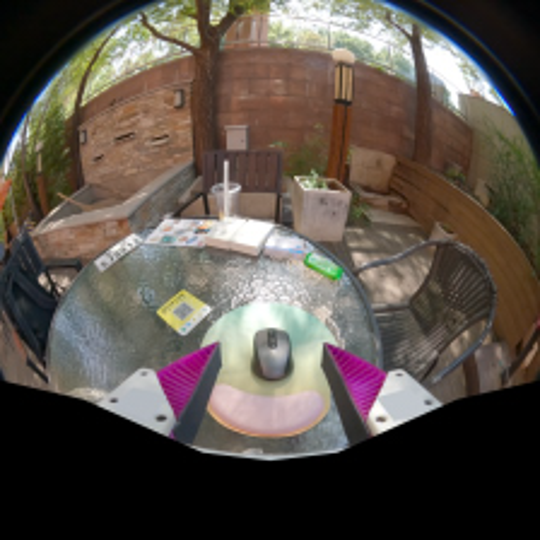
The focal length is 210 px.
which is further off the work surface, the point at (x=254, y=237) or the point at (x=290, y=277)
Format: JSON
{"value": "point at (x=254, y=237)"}
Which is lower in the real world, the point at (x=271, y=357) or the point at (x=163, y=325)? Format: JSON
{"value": "point at (x=163, y=325)"}
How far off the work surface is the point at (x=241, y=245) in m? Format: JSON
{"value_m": 0.020}
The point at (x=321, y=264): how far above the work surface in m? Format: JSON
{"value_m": 0.017}
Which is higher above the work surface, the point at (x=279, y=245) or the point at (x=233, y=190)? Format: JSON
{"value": "point at (x=233, y=190)"}
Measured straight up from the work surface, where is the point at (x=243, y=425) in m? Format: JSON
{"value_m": 0.019}
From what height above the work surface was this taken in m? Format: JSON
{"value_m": 0.316}
